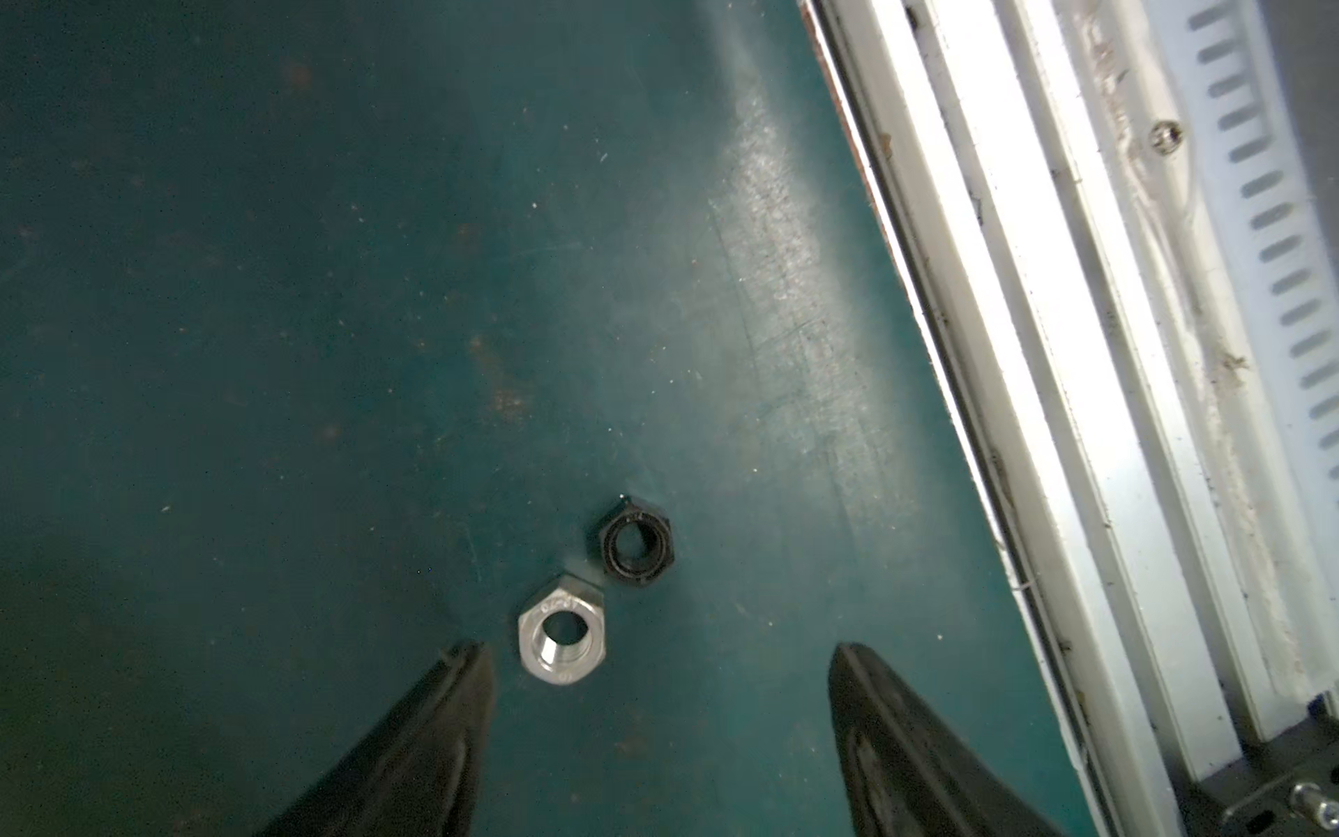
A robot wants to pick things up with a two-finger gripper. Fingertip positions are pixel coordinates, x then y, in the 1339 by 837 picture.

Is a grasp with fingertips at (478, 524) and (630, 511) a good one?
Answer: No

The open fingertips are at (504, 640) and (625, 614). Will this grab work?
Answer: Yes

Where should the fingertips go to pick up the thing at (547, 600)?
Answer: [[485, 612], [644, 640]]

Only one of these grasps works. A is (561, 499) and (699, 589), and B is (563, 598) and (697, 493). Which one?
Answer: A

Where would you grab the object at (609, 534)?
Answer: [[609, 474], [663, 598]]

